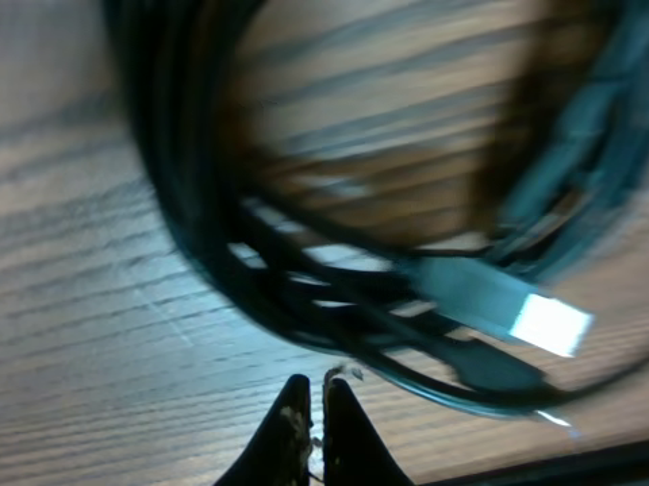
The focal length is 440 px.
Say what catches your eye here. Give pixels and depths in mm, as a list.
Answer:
- pale plug [549, 324]: 109 mm

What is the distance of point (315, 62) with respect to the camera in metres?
0.101

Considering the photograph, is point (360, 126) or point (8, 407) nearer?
point (360, 126)

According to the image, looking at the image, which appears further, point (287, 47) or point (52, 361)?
point (52, 361)

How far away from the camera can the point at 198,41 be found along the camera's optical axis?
3.64 inches

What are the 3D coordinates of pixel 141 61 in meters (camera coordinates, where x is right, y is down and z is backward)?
(-0.039, -0.039, -0.094)

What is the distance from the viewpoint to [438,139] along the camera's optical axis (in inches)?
4.54

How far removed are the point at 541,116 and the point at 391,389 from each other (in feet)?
0.351

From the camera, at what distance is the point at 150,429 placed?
157 mm

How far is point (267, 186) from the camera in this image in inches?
4.51

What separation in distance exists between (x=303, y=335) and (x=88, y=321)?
0.209ft

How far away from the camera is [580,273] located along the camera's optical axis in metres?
0.149

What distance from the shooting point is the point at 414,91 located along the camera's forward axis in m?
0.108

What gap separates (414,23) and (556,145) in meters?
0.049

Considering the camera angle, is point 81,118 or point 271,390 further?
point 271,390

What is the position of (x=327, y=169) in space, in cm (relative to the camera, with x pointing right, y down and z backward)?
(0.1, -1.9, -11.5)

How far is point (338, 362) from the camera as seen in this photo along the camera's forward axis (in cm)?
15.4

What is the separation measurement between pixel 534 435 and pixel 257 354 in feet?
0.455
